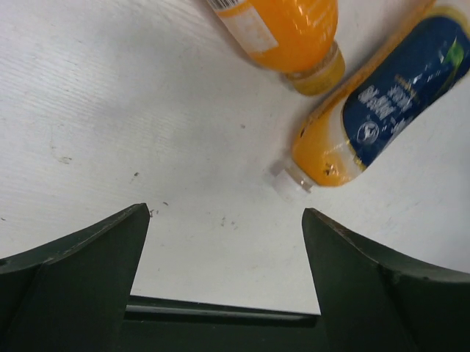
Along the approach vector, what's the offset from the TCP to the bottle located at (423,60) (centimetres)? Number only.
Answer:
10.7
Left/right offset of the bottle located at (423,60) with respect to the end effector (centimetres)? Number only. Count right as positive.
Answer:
+13.3
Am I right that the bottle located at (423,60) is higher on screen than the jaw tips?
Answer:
yes
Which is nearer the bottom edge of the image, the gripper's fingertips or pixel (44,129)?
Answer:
the gripper's fingertips
